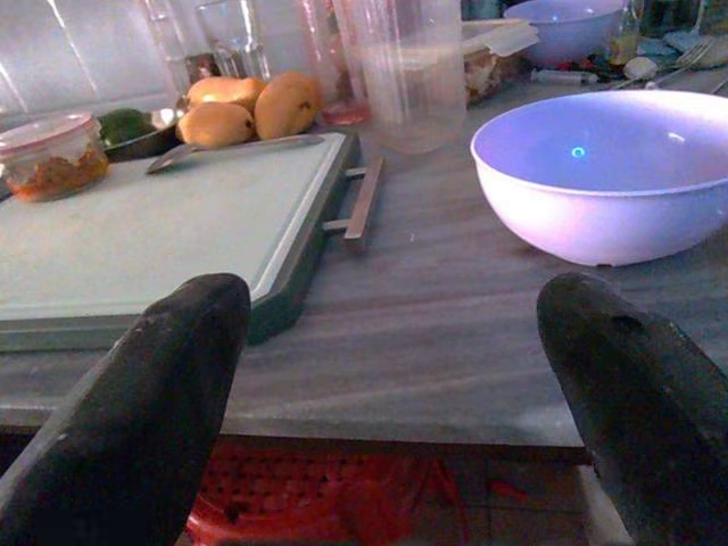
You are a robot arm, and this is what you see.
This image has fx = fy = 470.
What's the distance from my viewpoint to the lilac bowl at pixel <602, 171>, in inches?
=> 10.7 inches.
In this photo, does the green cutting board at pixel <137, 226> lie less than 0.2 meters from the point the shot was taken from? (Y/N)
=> N
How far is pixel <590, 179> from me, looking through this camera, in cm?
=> About 27.2 centimeters from the camera.
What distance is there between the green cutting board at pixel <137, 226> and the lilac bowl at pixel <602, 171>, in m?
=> Close to 0.320 meters.
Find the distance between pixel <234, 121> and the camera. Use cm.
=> Somewhere near 46.9 centimeters.
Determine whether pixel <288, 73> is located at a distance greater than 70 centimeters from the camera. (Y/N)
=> N
